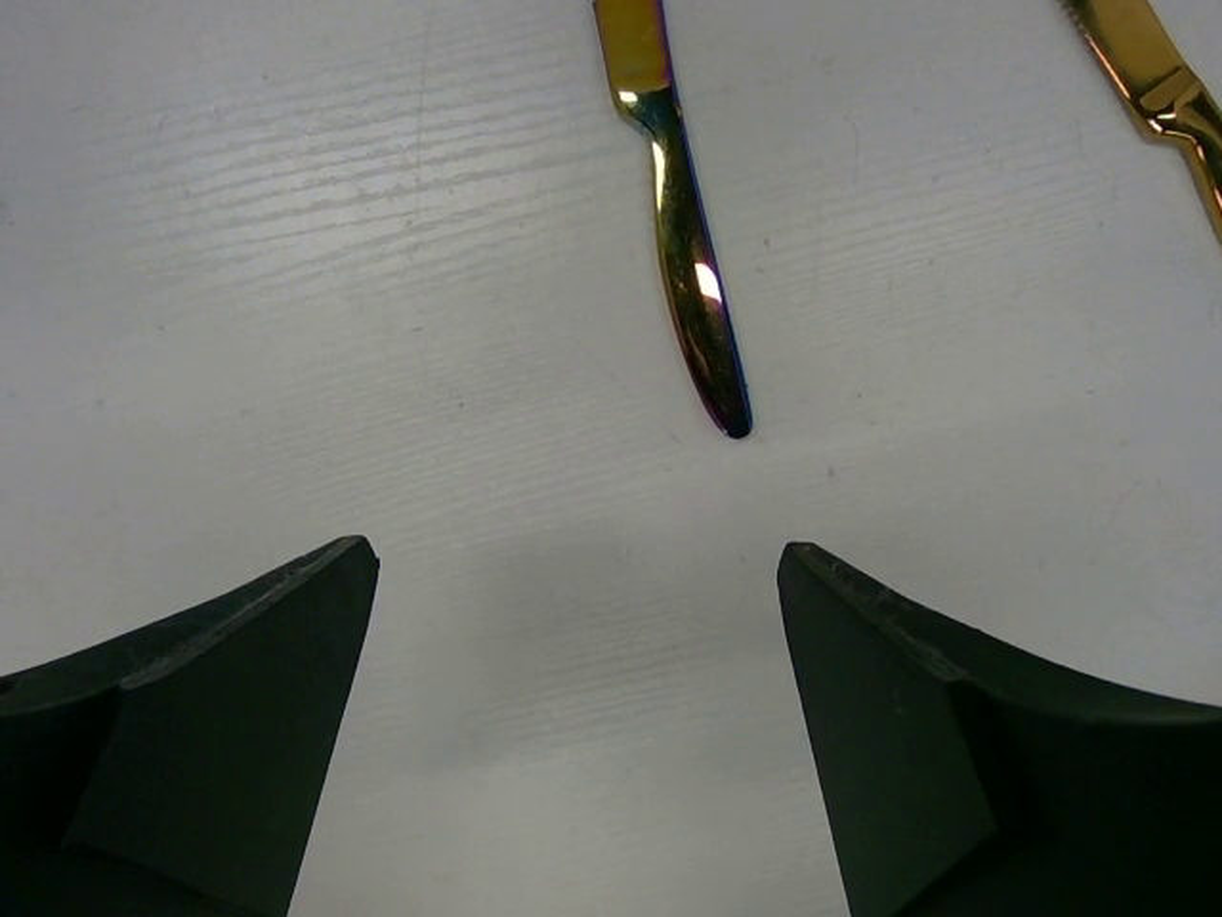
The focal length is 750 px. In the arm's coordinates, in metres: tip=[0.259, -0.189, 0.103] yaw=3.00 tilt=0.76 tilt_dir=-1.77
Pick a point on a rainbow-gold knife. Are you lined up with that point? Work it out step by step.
Rainbow-gold knife: pixel (634, 48)
Going straight down, the gripper lands at: (572, 490)
Offset right in the image: about 0.018 m
Offset up in the image: about 0.130 m
Image right, in the arm's axes = (cos(yaw), sin(yaw)) = (cos(3.00), sin(3.00)) = (-0.990, 0.141)
Image up, in the arm's axes = (-sin(yaw), cos(yaw)) = (-0.141, -0.990)
Move = offset right * image right + offset up * image up = 0.018 * (-0.990, 0.141) + 0.130 * (-0.141, -0.990) = (-0.036, -0.126) m
Target = tip + move = (0.259, -0.189) + (-0.036, -0.126) = (0.223, -0.315) m
Distance to move = sqrt((-0.036)^2 + (-0.126)^2) = 0.131 m
Lined up (within 0.02 m)? 0.131 >= 0.02, so no
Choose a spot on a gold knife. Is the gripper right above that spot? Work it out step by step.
Gold knife: pixel (1169, 104)
Going straight down, the gripper lands at: (572, 490)
Offset right in the image: about 0.174 m
Offset up in the image: about 0.116 m
Image right, in the arm's axes = (cos(yaw), sin(yaw)) = (cos(3.00), sin(3.00)) = (-0.990, 0.141)
Image up, in the arm's axes = (-sin(yaw), cos(yaw)) = (-0.141, -0.990)
Move = offset right * image right + offset up * image up = 0.174 * (-0.990, 0.141) + 0.116 * (-0.141, -0.990) = (-0.189, -0.090) m
Target = tip + move = (0.259, -0.189) + (-0.189, -0.090) = (0.070, -0.279) m
Distance to move = sqrt((-0.189)^2 + (-0.090)^2) = 0.209 m
Lined up (within 0.02 m)? 0.209 >= 0.02, so no
